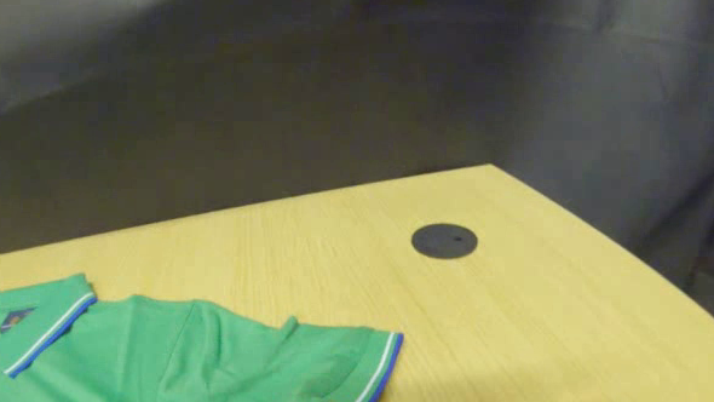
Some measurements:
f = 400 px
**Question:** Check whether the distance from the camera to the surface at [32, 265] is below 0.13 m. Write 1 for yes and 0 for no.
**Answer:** 0

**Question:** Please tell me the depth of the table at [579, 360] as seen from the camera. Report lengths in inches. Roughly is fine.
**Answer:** Roughly 7 in from the viewpoint.

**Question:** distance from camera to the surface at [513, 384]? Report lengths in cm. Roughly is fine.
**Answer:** I'd estimate 17 cm.

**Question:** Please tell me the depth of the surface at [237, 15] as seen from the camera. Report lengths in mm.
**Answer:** Close to 283 mm.

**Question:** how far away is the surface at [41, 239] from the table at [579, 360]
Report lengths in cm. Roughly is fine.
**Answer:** It's about 53 cm.

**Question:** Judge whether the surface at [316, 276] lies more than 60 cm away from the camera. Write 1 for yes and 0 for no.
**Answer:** 0

